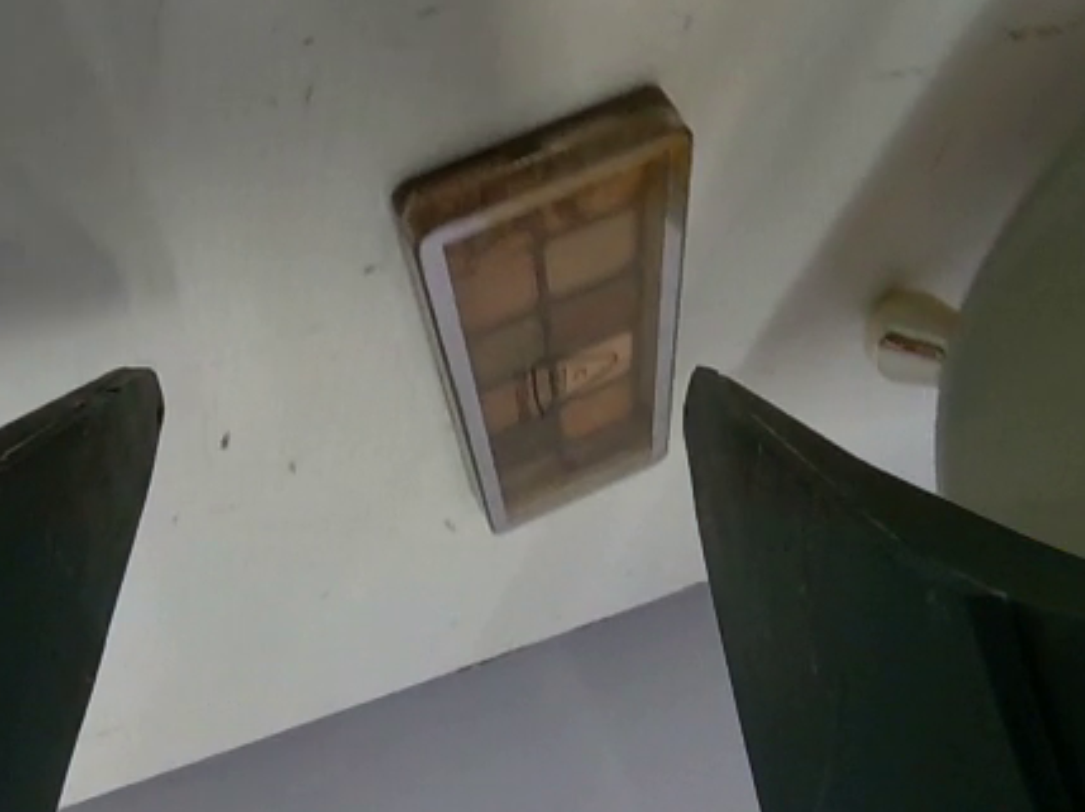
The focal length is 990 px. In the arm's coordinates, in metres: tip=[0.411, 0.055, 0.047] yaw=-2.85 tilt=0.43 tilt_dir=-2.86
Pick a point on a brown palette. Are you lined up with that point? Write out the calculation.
Brown palette: pixel (547, 239)
Spot straight below the gripper: (347, 238)
Offset right in the picture ≈ 0.032 m
Offset up in the picture ≈ -0.004 m
Picture right, in the arm's axes = (cos(yaw), sin(yaw)) = (cos(-2.85), sin(-2.85)) = (-0.958, -0.287)
Picture up, in the arm's axes = (-sin(yaw), cos(yaw)) = (0.287, -0.958)
Move = offset right · picture right + offset up · picture up = 0.032 · (-0.958, -0.287) + (-0.004) · (0.287, -0.958) = (-0.032, -0.005) m
Goal = tip + move = (0.411, 0.055) + (-0.032, -0.005) = (0.379, 0.050) m
Length of the move = √((-0.032)² + (-0.005)²) = 0.032 m
Lined up (within 0.02 m)? 0.032 ≥ 0.02, so no
